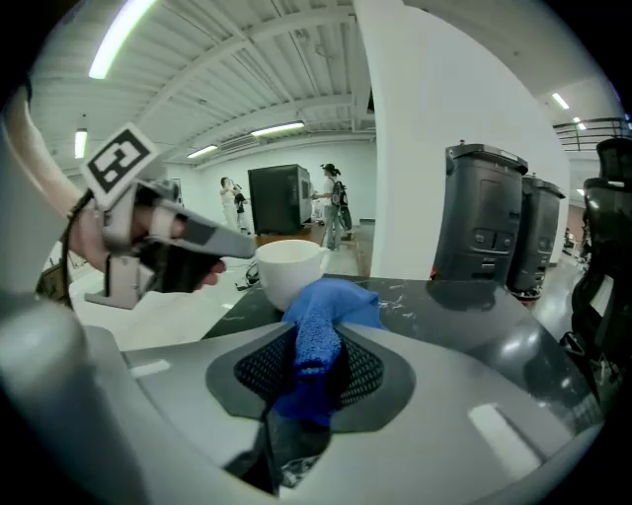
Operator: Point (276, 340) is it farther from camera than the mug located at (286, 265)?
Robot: nope
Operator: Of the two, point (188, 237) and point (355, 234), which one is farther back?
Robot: point (355, 234)
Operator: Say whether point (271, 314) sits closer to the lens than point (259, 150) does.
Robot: yep
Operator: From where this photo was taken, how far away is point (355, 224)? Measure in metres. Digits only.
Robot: 4.32
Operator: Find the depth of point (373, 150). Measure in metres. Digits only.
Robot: 3.50
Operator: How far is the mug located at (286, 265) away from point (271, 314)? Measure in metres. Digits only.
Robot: 0.09
